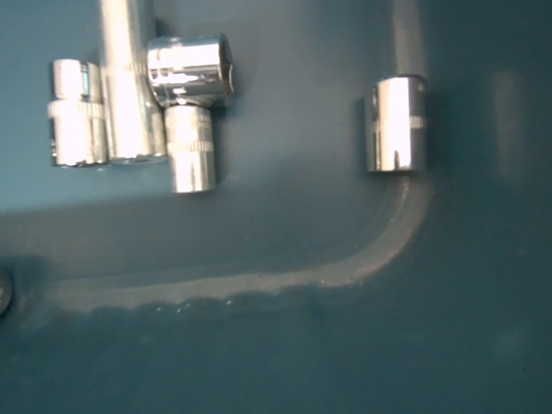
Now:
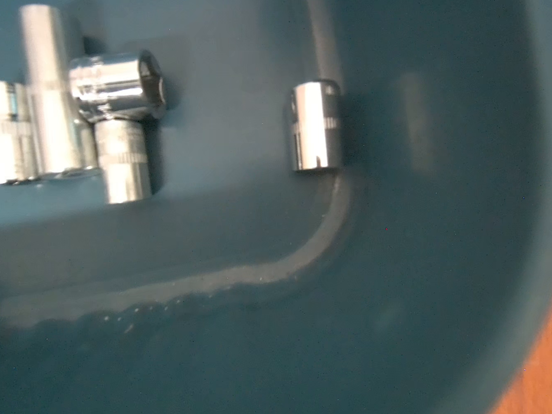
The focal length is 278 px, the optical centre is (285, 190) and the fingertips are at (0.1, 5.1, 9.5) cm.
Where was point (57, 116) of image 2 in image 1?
[131, 99]
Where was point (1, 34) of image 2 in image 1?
[72, 13]
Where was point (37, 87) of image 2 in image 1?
[112, 68]
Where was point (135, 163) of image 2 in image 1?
[204, 151]
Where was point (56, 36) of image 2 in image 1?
[133, 15]
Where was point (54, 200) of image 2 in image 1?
[118, 185]
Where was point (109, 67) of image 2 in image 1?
[188, 49]
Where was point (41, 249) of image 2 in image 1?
[103, 231]
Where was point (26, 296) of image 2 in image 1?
[83, 280]
